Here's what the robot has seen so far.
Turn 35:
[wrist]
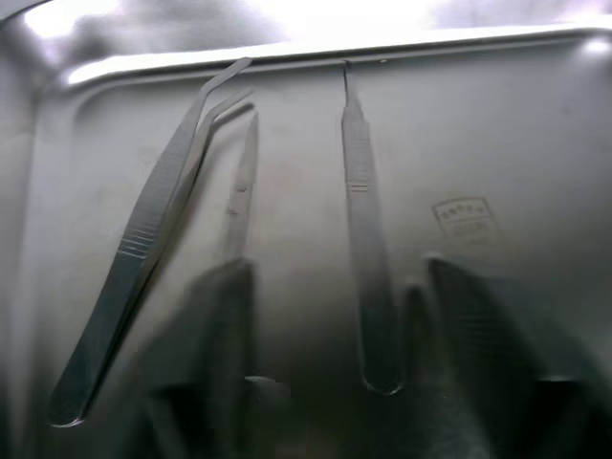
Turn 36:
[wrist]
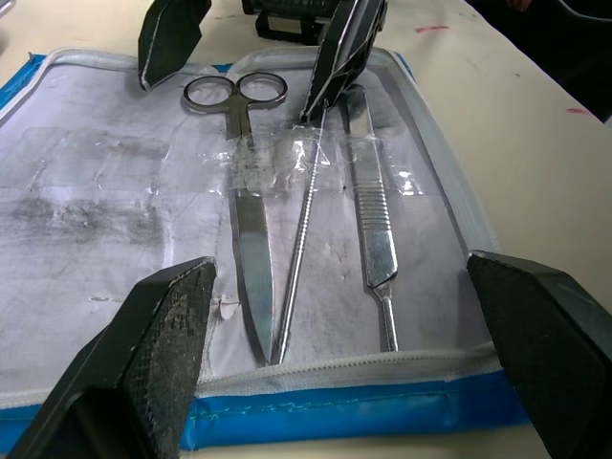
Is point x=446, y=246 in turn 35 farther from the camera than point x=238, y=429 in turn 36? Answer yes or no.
yes

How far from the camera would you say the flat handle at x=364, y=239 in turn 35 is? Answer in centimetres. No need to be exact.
12 centimeters

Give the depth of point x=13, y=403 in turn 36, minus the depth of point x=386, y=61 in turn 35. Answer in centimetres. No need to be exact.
-9 centimeters

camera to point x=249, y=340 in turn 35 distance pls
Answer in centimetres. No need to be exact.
10 centimeters

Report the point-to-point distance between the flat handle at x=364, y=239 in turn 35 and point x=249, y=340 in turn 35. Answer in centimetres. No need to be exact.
5 centimeters

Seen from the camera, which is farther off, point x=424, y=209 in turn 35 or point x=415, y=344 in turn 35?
point x=424, y=209 in turn 35

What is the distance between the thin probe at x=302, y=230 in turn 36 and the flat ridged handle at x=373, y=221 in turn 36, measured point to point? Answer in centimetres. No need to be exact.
2 centimeters

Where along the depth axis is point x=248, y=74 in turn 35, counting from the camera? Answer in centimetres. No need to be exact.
15 centimeters

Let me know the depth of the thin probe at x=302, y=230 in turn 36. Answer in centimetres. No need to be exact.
11 centimeters

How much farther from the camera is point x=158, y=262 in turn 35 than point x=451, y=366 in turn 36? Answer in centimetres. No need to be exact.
3 centimeters

